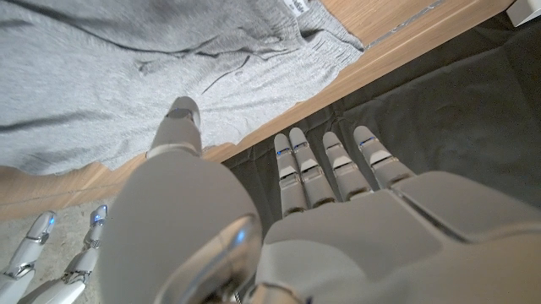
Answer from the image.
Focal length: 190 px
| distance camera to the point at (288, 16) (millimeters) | 198 |
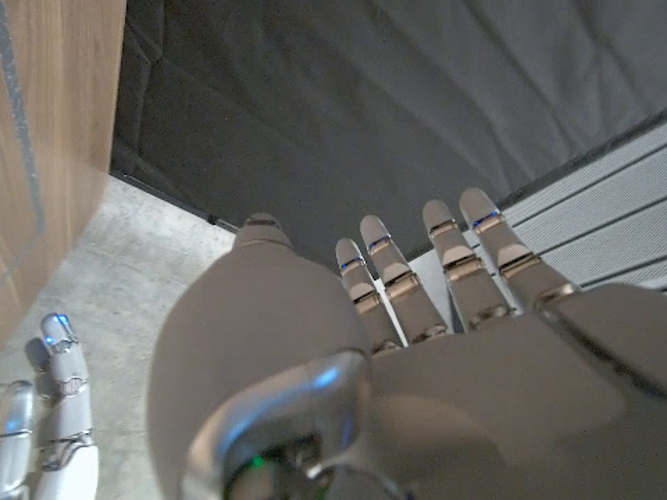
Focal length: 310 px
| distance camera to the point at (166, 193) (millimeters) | 861 |
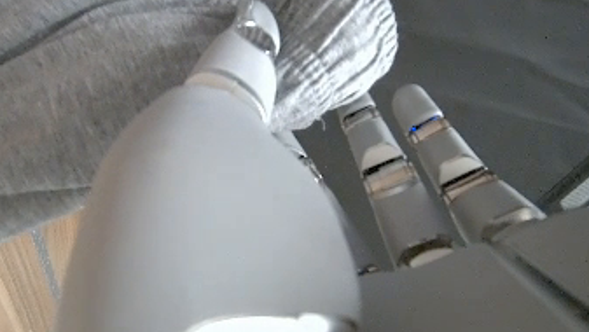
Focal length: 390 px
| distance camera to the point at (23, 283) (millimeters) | 437 |
